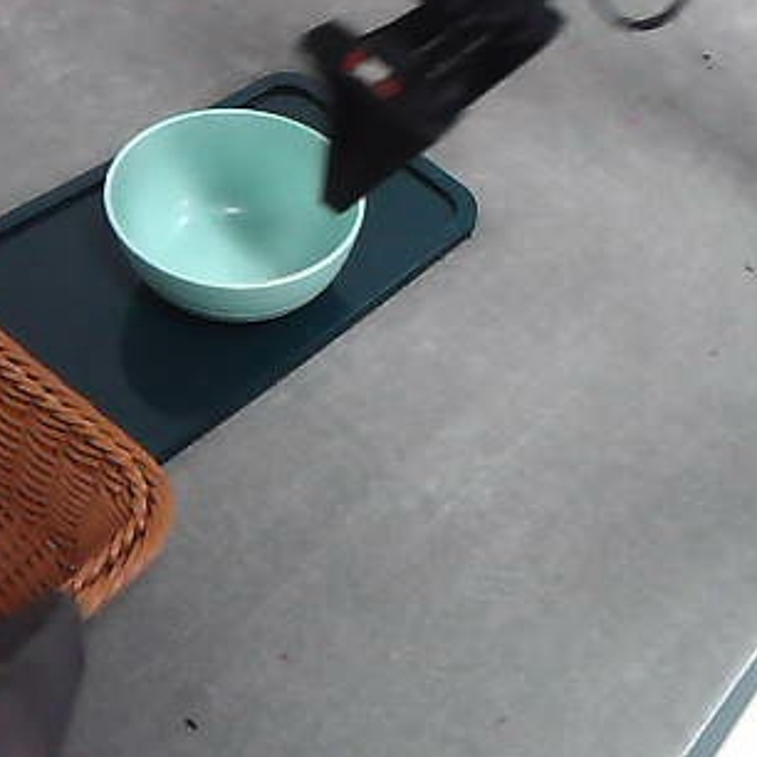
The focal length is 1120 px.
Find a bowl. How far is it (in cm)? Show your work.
Pixel: (223, 223)
Edge pixels: (176, 116), (294, 311)
Apparent size = sqrt((294 - 176)**2 + (311 - 116)**2) = 228 px
True size ~ 11.8 cm
Depth = focal length * true size / apparent size = 1120 * 11.8 / 228 = 58.0 cm
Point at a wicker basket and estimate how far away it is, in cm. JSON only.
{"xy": [35, 493], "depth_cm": 45.9}
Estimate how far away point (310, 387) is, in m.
0.547
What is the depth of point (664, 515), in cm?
53.5
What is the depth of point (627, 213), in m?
0.665
